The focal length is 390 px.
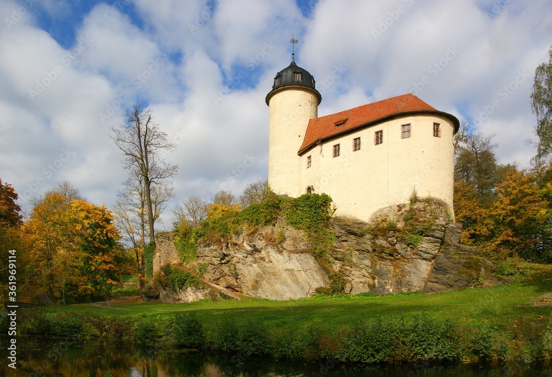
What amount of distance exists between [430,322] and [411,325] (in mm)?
576

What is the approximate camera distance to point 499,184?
26359 millimetres

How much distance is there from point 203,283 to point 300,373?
1497 cm

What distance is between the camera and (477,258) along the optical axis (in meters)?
18.5

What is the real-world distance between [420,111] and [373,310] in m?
12.3

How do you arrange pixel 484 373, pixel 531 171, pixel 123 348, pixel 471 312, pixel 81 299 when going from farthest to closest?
pixel 81 299, pixel 531 171, pixel 123 348, pixel 471 312, pixel 484 373

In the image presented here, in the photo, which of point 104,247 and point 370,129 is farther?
point 104,247

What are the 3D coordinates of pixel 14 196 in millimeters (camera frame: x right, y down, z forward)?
(-23987, 735, 35375)

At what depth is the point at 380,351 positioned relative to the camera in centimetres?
1115

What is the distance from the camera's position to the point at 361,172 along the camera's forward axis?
75.9 feet

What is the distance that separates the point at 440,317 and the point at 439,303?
287 cm

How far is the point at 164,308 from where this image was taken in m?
20.3

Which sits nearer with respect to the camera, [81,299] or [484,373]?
[484,373]

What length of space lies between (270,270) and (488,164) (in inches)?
791

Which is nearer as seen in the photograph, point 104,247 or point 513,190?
point 513,190

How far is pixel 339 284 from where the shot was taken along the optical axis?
2094cm

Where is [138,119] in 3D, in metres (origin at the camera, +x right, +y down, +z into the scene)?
(-10.64, -5.33, 29.89)

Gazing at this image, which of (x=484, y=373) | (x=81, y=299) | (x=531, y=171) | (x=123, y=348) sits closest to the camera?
(x=484, y=373)

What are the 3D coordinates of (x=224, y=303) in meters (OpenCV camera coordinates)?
(-2.94, 6.63, 22.22)

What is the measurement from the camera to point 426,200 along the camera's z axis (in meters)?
21.0

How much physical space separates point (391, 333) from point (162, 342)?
26.8ft

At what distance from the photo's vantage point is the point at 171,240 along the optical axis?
2859 centimetres

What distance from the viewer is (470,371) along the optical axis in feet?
33.8
